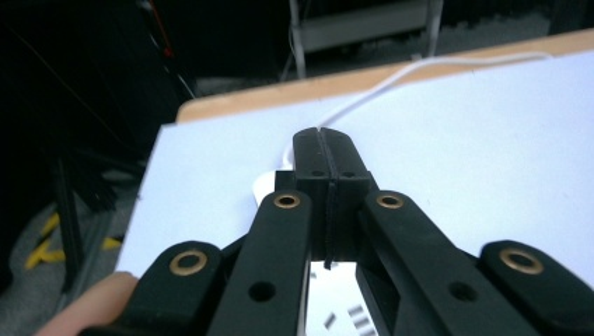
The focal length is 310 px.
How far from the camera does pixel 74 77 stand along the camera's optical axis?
111.2cm

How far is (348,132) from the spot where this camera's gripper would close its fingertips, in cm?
23.1

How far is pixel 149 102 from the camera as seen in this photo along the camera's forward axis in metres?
1.335

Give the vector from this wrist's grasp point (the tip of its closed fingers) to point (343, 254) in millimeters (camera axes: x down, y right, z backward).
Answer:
(24, 4, 21)

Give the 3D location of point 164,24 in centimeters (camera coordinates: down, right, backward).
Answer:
(-84.3, -77.7, -177.0)

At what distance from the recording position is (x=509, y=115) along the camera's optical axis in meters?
0.318

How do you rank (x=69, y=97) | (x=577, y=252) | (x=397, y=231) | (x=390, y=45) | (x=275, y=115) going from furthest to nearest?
1. (x=390, y=45)
2. (x=69, y=97)
3. (x=275, y=115)
4. (x=577, y=252)
5. (x=397, y=231)

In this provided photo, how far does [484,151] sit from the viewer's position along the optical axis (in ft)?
0.925

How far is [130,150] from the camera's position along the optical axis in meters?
1.336

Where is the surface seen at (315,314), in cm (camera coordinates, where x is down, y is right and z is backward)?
(7.7, 1.0, -16.1)

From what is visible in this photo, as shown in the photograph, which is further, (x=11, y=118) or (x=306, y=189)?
(x=11, y=118)

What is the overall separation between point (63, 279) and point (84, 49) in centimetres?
85.2

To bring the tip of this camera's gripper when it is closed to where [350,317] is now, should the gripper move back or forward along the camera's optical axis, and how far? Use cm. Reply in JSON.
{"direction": "forward", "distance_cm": 4.6}

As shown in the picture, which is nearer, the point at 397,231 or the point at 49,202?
the point at 397,231

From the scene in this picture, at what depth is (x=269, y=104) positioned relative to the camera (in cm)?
43.4

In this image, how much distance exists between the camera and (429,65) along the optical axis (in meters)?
0.419

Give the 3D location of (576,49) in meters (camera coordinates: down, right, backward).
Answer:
(-0.171, 0.402, -0.436)

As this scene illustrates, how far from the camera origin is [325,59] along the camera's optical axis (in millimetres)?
2202

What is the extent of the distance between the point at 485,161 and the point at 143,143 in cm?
145.4

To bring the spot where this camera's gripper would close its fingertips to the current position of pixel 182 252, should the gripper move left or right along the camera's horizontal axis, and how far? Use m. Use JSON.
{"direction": "left", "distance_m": 0.034}

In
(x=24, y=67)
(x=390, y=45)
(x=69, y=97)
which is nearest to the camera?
(x=24, y=67)

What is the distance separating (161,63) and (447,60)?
1.205m

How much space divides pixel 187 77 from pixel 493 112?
6.271 ft

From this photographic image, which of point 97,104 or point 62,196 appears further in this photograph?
point 97,104

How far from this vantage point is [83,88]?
114.5 centimetres

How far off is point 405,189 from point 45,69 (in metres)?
1.240

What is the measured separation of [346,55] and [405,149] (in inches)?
83.14
